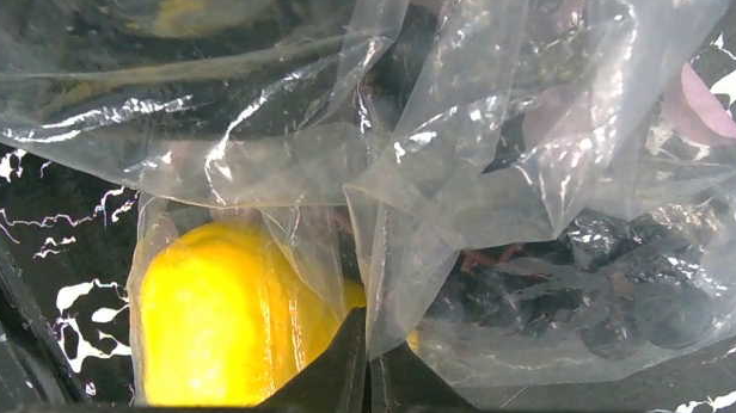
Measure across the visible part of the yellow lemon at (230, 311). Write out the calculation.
True size ~ 5.6 cm
Edges: (143, 384), (289, 263)
Size in the image = sqrt((289 - 143)**2 + (384 - 263)**2) = 190 px
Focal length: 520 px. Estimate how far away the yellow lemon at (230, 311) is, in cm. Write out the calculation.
Depth = focal length * true size / size in the image = 520 * 5.6 / 190 = 15.3 cm
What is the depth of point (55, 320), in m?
0.244
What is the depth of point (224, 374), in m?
0.146
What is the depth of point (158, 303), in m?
0.150
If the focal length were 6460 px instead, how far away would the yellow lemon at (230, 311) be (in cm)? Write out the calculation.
Depth = focal length * true size / size in the image = 6460 * 5.6 / 190 = 190.4 cm
